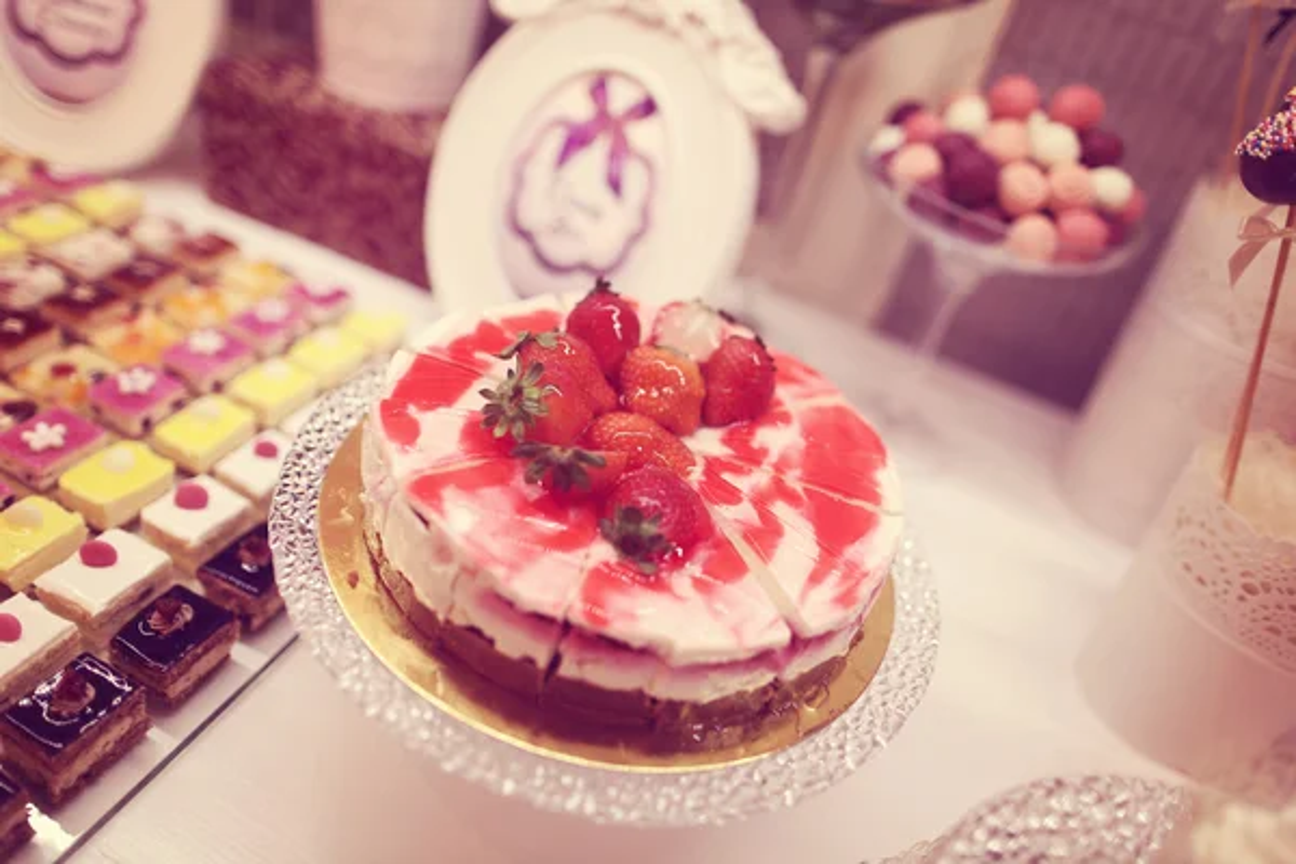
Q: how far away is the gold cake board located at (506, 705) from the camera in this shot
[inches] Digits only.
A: 21
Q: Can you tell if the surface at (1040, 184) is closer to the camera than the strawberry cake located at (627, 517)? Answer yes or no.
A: No
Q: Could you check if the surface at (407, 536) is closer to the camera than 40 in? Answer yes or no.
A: Yes
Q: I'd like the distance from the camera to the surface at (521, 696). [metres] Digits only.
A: 0.55
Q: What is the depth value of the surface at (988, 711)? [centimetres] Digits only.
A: 73
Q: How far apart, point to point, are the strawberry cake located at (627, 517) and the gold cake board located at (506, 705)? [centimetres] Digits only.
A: 9
